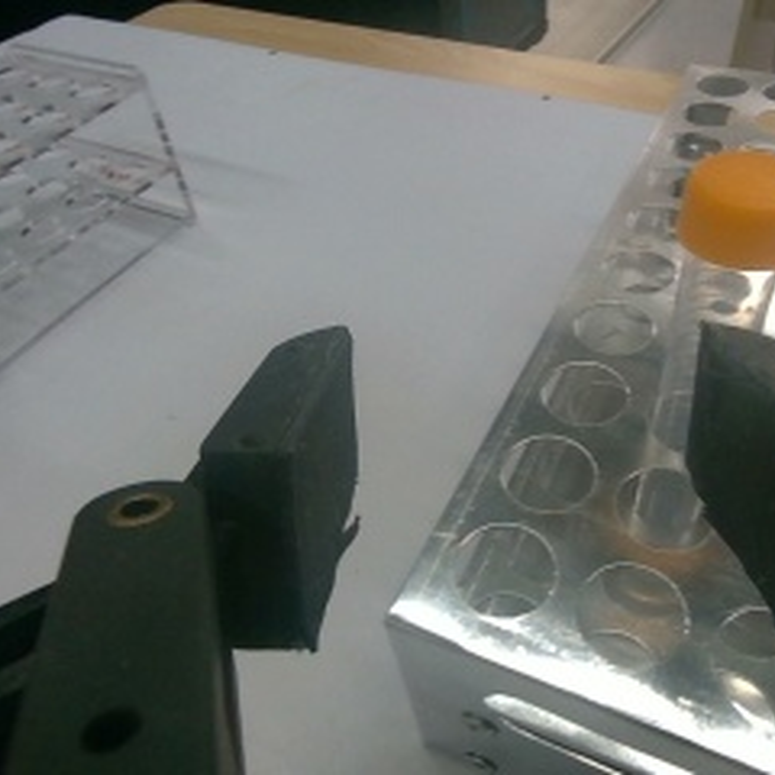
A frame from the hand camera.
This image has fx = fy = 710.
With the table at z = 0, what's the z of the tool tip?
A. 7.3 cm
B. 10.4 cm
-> B. 10.4 cm
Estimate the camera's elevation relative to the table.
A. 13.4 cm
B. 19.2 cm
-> B. 19.2 cm
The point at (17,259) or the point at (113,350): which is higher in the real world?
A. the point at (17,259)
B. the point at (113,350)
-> A. the point at (17,259)
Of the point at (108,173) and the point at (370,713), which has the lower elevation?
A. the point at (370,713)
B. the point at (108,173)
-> A. the point at (370,713)
